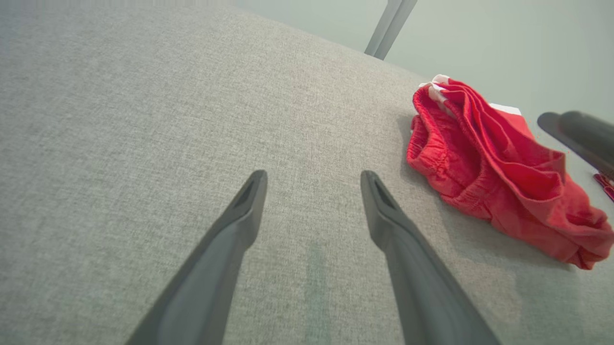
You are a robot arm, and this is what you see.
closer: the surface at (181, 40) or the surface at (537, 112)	the surface at (181, 40)
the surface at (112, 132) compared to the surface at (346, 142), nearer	the surface at (112, 132)
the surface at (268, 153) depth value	16.1 cm
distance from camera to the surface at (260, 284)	11.4 cm
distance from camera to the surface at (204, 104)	17.0 cm
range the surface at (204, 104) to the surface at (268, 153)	6.1 cm
